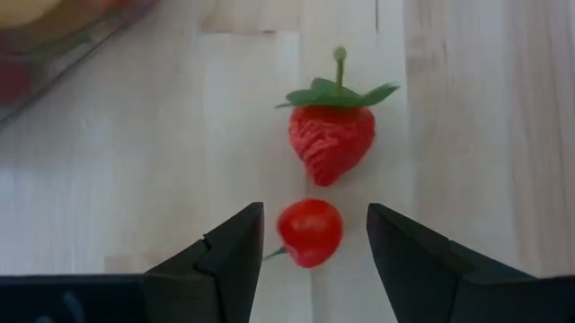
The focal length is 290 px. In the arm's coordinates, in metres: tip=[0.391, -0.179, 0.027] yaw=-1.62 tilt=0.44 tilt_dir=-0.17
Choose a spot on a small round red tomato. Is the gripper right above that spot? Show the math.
Small round red tomato: pixel (310, 232)
Going straight down, the gripper lands at: (316, 214)
Offset right in the picture: about -0.003 m
Offset up in the picture: about -0.007 m
Picture right, in the arm's axes = (cos(yaw), sin(yaw)) = (cos(-1.62), sin(-1.62)) = (-0.049, -0.999)
Picture up, in the arm's axes = (-sin(yaw), cos(yaw)) = (0.999, -0.049)
Move = offset right * picture right + offset up * picture up = -0.003 * (-0.049, -0.999) + (-0.007) * (0.999, -0.049) = (-0.007, 0.003) m
Target = tip + move = (0.391, -0.179) + (-0.007, 0.003) = (0.384, -0.176) m
Distance to move = sqrt((-0.007)^2 + 0.003^2) = 0.008 m
Lined up (within 0.02 m)? 0.008 < 0.02, so yes
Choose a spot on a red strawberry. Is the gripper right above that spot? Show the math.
Red strawberry: pixel (332, 135)
Going straight down, the gripper lands at: (316, 214)
Offset right in the picture: about 0.004 m
Offset up in the picture: about 0.028 m
Picture right, in the arm's axes = (cos(yaw), sin(yaw)) = (cos(-1.62), sin(-1.62)) = (-0.049, -0.999)
Picture up, in the arm's axes = (-sin(yaw), cos(yaw)) = (0.999, -0.049)
Move = offset right * picture right + offset up * picture up = 0.004 * (-0.049, -0.999) + 0.028 * (0.999, -0.049) = (0.028, -0.005) m
Target = tip + move = (0.391, -0.179) + (0.028, -0.005) = (0.419, -0.184) m
Distance to move = sqrt(0.028^2 + (-0.005)^2) = 0.028 m
Lined up (within 0.02 m)? 0.028 >= 0.02, so no
